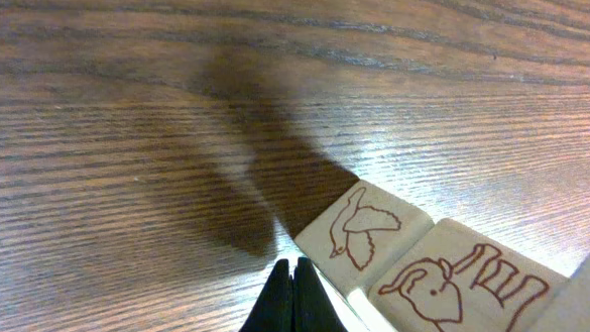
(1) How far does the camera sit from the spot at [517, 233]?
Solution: 16.4 cm
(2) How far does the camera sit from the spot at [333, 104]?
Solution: 9.9 cm
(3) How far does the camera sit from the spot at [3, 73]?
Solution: 6.5 cm
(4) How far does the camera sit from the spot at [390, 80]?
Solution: 10.5 cm
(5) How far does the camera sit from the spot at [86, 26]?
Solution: 6.9 cm
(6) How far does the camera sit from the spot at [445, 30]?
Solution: 11.0 cm
